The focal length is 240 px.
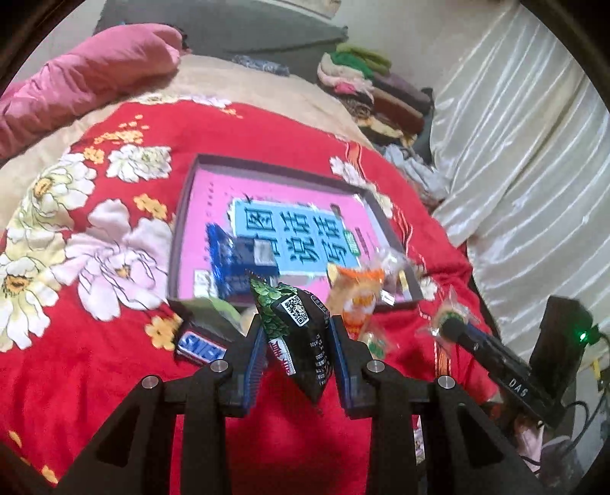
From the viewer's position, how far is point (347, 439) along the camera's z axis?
17.3cm

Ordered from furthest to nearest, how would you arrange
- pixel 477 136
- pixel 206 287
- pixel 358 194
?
pixel 477 136
pixel 358 194
pixel 206 287

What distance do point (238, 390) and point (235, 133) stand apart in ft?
1.559

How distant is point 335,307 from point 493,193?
153.6 cm

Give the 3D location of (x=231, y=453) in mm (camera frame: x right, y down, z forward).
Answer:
(-54, 151, 132)

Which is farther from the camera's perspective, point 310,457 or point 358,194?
point 358,194

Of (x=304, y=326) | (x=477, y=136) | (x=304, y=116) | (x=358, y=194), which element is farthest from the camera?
(x=477, y=136)

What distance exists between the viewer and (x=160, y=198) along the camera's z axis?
0.762 feet

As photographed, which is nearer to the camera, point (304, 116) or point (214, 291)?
point (214, 291)

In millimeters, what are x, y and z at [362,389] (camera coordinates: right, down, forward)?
(21, 43, 68)

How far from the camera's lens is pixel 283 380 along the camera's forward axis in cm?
19.2

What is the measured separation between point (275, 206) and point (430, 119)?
6.254 feet

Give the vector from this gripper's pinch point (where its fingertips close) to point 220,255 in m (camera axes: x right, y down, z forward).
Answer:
(-0.067, -0.039, 0.061)

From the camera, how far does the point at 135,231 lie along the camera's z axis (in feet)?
0.666

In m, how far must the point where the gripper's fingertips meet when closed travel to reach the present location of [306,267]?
0.149

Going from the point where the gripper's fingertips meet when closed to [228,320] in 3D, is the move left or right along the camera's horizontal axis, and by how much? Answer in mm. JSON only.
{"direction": "left", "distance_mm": 57}

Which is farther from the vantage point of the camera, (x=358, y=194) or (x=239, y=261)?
(x=358, y=194)

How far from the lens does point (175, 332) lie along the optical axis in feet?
0.552

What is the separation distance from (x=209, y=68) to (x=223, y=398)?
4.476 ft

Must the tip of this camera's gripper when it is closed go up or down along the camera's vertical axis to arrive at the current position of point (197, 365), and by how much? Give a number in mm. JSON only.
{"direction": "down", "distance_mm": 50}

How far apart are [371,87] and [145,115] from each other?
1643 mm

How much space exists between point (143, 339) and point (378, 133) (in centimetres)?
181.2

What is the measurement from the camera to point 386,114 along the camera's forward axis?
57.61 inches

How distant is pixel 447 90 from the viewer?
1225 mm

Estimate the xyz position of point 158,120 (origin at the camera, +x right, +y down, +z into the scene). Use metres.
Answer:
(-0.283, -0.281, 0.343)

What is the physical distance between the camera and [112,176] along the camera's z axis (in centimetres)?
21.4

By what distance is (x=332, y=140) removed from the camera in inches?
23.93
